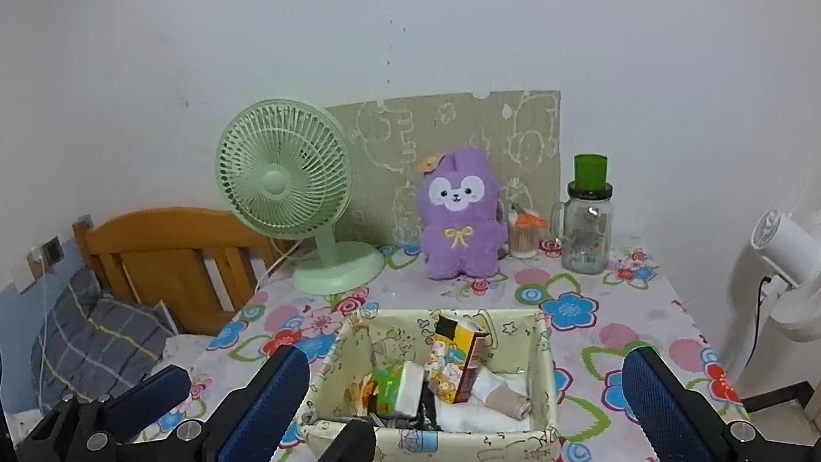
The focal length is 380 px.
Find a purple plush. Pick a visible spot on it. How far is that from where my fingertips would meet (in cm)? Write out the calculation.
Where the fingertips would meet: at (467, 345), depth ≈ 12.9 cm
Purple plush: at (461, 219), depth ≈ 59.4 cm
Ahead = object depth - fingertip depth = 59.4 - 12.9 = 46.5 cm
Right of the fingertips ≈ -0.5 cm
Down from the fingertips ≈ -7.0 cm
Total distance = √(ahead² + right² + down²) = √(46.5² + (-0.5)² + (-7.0)²) = 47.0 cm
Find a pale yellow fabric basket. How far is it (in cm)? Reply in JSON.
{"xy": [468, 459], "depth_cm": 23.7}
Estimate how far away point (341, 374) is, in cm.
32.3
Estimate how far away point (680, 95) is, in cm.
58.8
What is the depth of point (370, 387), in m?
0.34
